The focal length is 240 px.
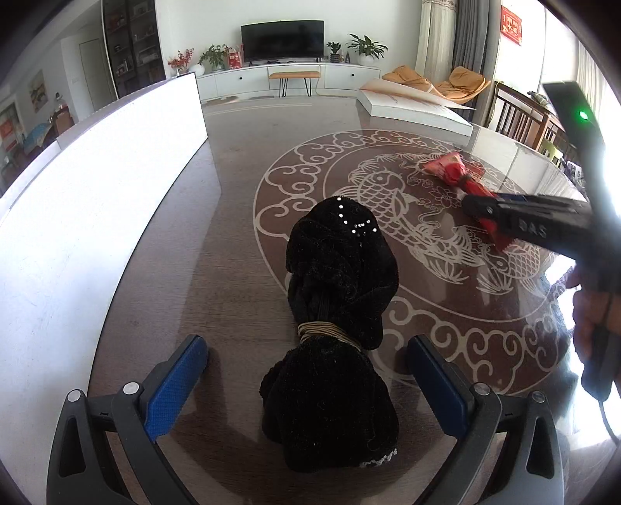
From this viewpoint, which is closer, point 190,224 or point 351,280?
point 351,280

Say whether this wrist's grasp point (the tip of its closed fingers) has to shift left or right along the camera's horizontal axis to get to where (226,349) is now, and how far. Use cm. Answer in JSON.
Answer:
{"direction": "left", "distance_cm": 4.0}

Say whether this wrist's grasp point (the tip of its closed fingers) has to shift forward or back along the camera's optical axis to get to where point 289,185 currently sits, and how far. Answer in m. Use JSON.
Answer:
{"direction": "forward", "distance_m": 0.063}

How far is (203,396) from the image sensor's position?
0.099 metres

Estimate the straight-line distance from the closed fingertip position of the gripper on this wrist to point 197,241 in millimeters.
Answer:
97

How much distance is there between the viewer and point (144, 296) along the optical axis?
13.2cm

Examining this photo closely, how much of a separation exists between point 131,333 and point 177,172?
17.8 centimetres

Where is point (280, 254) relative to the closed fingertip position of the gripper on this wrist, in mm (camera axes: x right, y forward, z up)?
(-15, 19, 44)

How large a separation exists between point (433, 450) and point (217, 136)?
374 millimetres

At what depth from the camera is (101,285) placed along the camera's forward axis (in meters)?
0.123

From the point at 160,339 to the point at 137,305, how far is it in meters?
0.034

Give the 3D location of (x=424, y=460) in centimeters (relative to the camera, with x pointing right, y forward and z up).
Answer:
(5.7, 7.6, -9.1)

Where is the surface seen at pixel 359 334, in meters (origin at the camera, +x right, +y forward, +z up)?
(0.021, 0.088, -0.025)

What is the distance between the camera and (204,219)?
6.77 inches

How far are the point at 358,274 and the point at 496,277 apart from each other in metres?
0.126

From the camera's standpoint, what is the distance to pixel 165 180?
199mm

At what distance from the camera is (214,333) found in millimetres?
119

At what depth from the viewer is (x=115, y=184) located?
0.131 m

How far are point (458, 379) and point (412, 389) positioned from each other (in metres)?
0.038

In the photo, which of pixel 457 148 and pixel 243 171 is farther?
pixel 457 148

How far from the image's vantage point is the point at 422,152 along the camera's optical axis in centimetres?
24.3

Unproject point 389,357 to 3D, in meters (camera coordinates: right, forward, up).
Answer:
(0.043, 0.110, -0.044)

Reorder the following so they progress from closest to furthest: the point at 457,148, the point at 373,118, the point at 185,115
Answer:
1. the point at 185,115
2. the point at 457,148
3. the point at 373,118

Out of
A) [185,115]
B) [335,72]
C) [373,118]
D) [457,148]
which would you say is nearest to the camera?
[185,115]

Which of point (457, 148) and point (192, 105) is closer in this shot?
point (192, 105)

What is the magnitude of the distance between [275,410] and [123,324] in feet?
0.395

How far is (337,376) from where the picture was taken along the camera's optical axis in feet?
0.226
